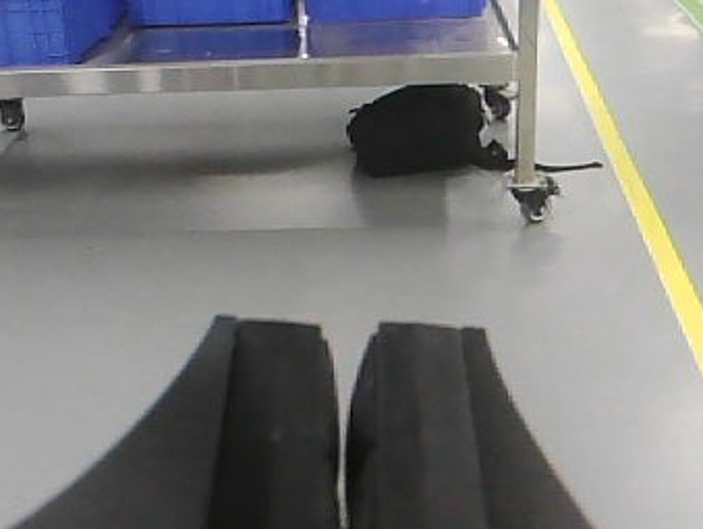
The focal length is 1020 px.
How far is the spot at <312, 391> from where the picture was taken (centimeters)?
10.3
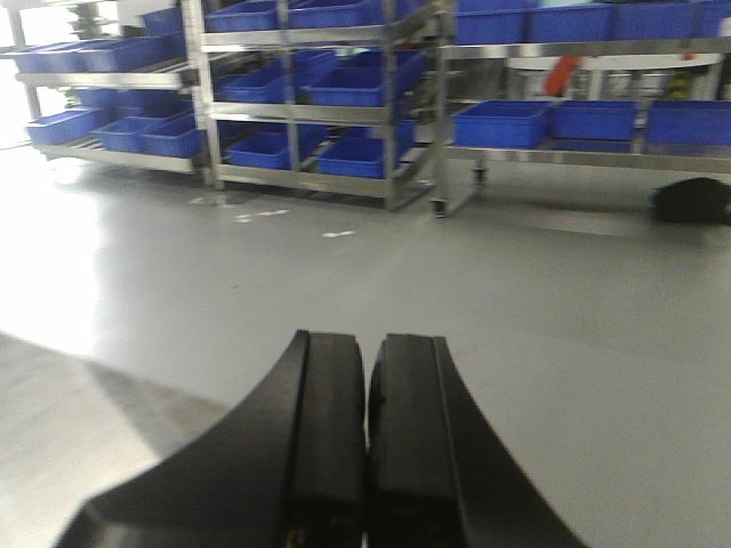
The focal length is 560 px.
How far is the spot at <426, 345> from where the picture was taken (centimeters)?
11.1
